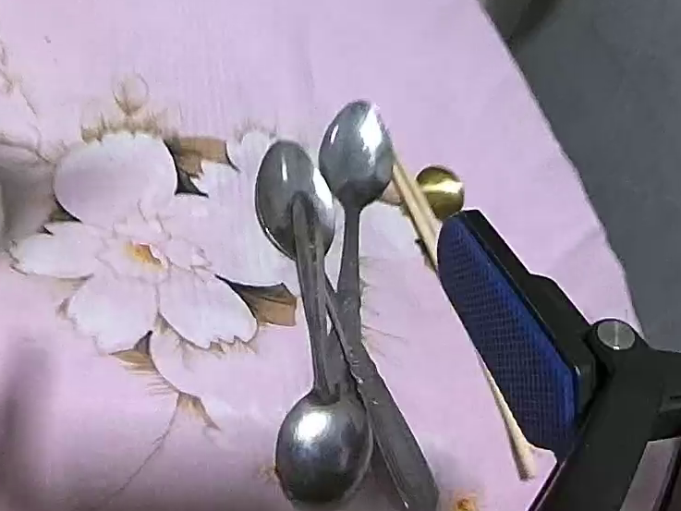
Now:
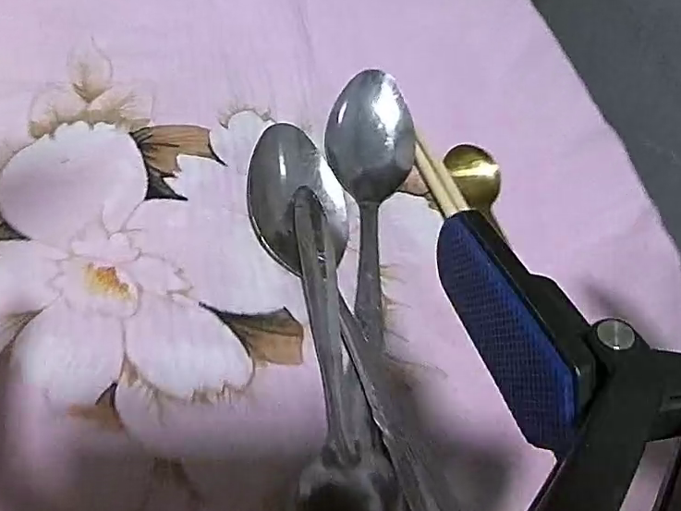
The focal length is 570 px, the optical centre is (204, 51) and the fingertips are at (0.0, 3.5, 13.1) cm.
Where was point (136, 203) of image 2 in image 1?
[168, 197]
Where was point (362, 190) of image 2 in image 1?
[346, 197]
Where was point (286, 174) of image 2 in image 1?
[287, 181]
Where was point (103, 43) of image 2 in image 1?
[140, 67]
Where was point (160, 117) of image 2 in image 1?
[187, 130]
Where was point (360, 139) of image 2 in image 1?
[348, 156]
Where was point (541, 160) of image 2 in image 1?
[505, 181]
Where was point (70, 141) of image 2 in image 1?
[115, 145]
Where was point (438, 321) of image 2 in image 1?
[405, 302]
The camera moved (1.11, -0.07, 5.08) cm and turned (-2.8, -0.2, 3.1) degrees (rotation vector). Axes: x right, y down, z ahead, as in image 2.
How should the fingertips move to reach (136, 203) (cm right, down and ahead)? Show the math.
Same point in image 1: (168, 197)
Lens distortion: small
With the camera's turn undone = (168, 197) rotated by (2.8, 0.2, -3.1) degrees = (177, 169)
Parallax in x = 177 − 136 = 41 px
Pixels from centre = 177 − 204 = -27 px
Depth = (focal length × move right − pixels from centre × move ahead) ÷ parallax = (570 × 1.11 − (-27) × 5.08) ÷ 41 = (632.7 − (-137.16)) ÷ 41 = 769.86 ÷ 41 = 18.8 cm
Right of the camera ≈ -2.3 cm
Down from the camera ≈ 5.2 cm
Offset = (right, down, depth) − fingertips = (-2.3, 5.2, 18.8) − (0.0, 3.5, 13.1) = (-2.3, 1.7, 5.7) cm
Would closing now pinch that exact spot? no
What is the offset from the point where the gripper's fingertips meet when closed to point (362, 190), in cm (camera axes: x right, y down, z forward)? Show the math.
Same point in image 1: (346, 197)
Lens distortion: small
With the camera's turn undone = (346, 197) rotated by (2.8, 0.2, -3.1) degrees = (353, 160)
Parallax in y = 160 − 190 = -30 px
Pixels from centre = 160 − 51 = 109 px
Depth = (focal length × move down − pixels from centre × move ahead) ÷ parallax = (570 × (-0.07) − 109 × 5.08) ÷ (-30) = (-39.9 − 553.72) ÷ (-30) = -593.62 ÷ (-30) = 19.8 cm
Right of the camera ≈ 5.8 cm
Down from the camera ≈ 5.1 cm
Offset = (right, down, depth) − fingertips = (5.8, 5.1, 19.8) − (0.0, 3.5, 13.1) = (5.8, 1.6, 6.7) cm
Would closing now pinch that exact spot? no
